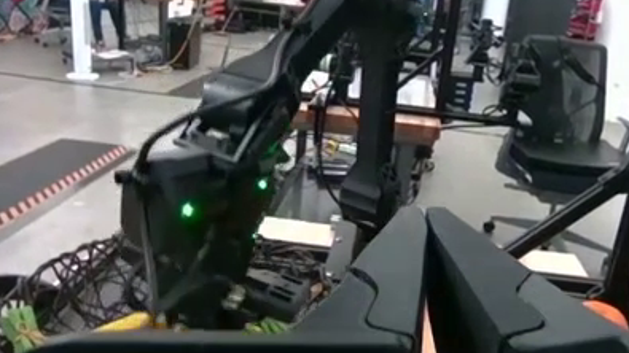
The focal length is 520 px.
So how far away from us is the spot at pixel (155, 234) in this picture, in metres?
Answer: The camera is 0.466 m from the spot at pixel (155, 234).
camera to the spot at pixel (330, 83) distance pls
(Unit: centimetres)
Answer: It's 176.9 cm away.
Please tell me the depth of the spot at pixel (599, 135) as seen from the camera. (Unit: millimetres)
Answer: The spot at pixel (599, 135) sits about 2452 mm away.
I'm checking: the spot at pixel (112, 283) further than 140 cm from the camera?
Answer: no
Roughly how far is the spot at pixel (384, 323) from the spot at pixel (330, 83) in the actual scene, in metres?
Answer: Around 1.742 m.
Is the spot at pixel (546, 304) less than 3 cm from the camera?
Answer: no
